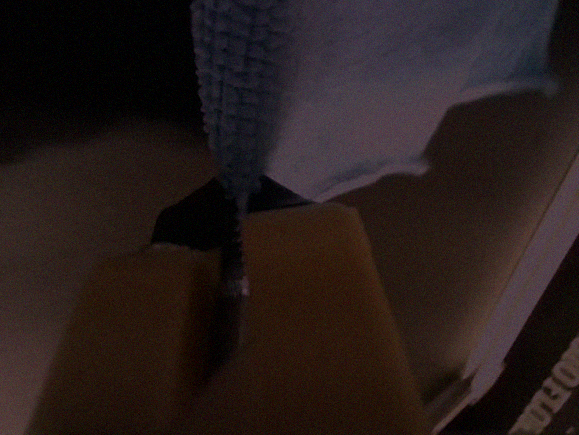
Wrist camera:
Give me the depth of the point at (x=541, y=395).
about 51.1 cm

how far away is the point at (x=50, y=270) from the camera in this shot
about 17.0 cm

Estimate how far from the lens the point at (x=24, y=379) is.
about 19.1 cm

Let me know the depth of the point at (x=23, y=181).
about 14.9 cm

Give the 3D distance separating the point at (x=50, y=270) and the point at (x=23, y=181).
about 3.7 cm

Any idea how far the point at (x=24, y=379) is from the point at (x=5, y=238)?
about 7.1 cm

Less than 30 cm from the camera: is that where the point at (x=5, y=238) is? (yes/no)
yes

